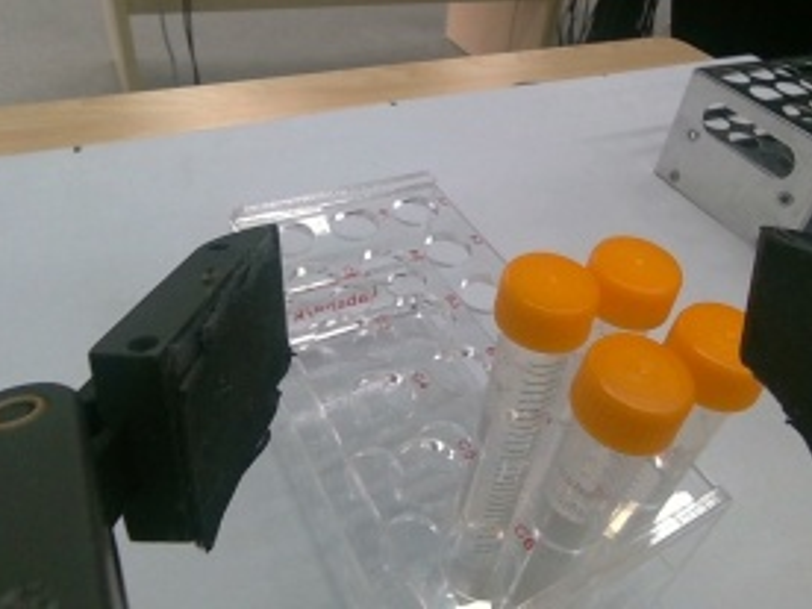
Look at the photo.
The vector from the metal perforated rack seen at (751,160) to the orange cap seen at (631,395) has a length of 0.293 m.
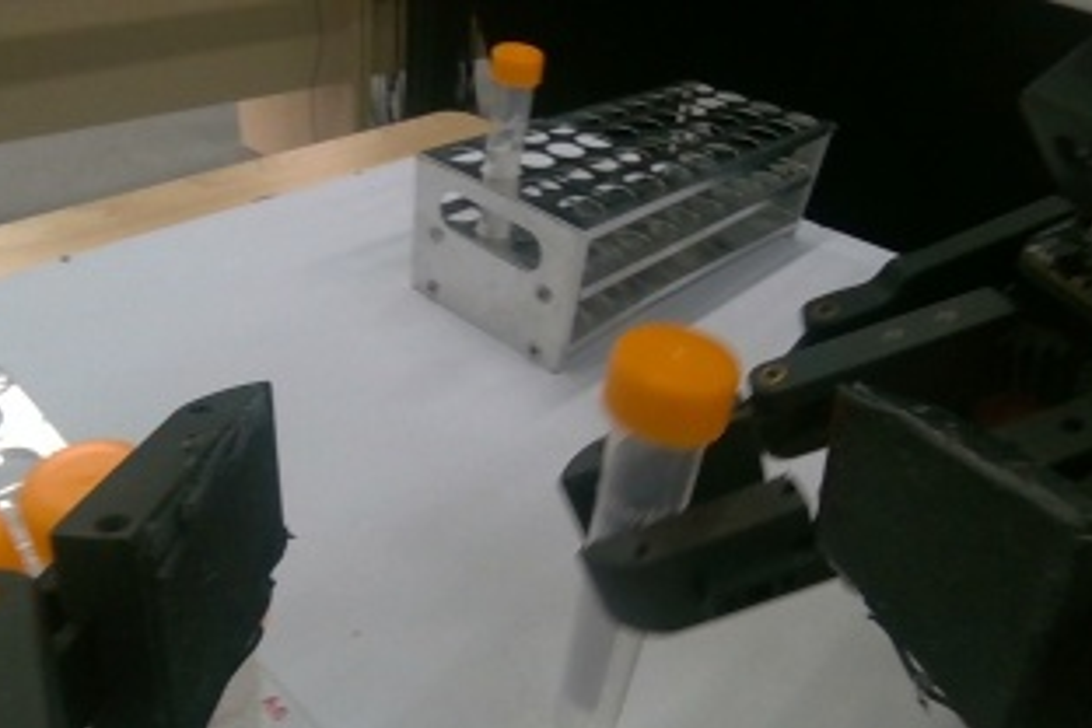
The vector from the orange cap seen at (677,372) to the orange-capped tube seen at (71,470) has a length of 0.096 m.
